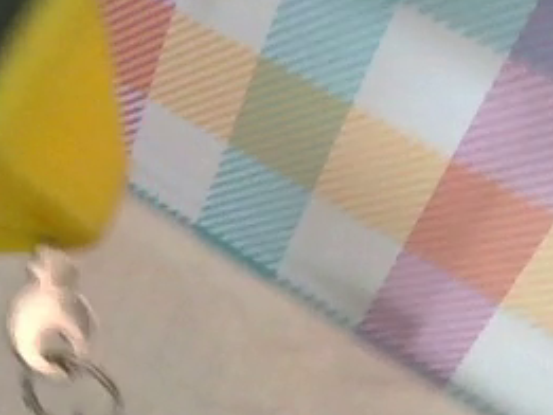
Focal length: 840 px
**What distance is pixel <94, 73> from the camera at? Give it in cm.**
11.3 centimeters

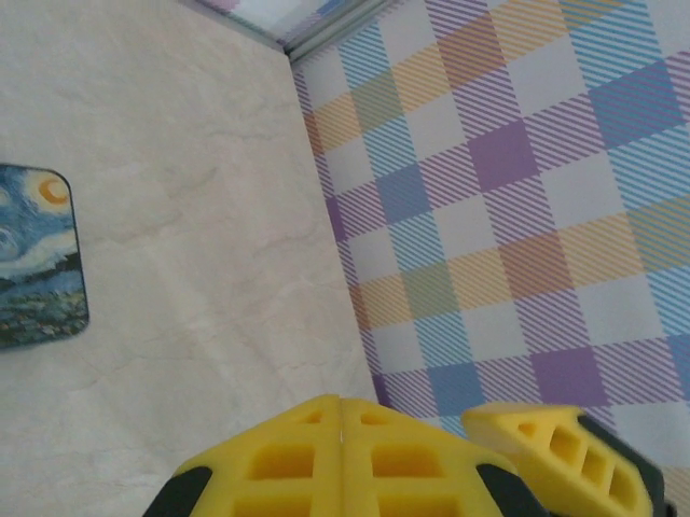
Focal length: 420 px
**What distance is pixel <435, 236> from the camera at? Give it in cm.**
72.4 centimeters

